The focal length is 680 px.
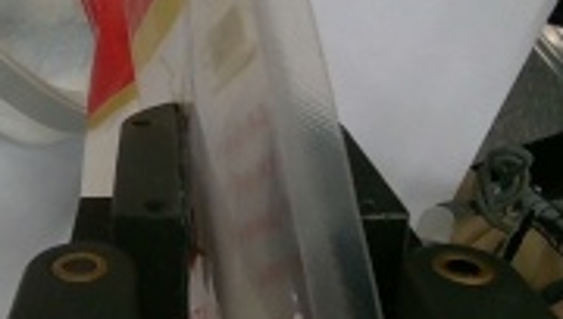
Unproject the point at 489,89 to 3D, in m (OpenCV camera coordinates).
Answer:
(0.124, -0.043, 0.442)

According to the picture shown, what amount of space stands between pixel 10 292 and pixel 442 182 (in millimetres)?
253

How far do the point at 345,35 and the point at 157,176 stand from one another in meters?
0.304

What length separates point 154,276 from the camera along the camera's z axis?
8.4 centimetres

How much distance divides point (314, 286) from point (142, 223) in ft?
0.075

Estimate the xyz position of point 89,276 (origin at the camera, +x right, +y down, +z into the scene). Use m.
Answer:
(-0.021, 0.013, 0.073)

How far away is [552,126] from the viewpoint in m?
1.569

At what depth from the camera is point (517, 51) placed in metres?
0.458

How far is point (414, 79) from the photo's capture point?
1.342 feet

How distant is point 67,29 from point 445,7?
0.767 ft

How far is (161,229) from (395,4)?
34.5 cm

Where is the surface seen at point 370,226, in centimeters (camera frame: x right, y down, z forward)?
(1.0, 0.8, 8.5)

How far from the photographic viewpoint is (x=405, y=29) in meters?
0.408

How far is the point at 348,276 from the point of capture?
0.078 m

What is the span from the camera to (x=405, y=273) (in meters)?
0.079

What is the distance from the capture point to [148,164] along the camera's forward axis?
0.096 metres

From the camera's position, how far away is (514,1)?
1.503 feet

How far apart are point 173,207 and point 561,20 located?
5.183ft
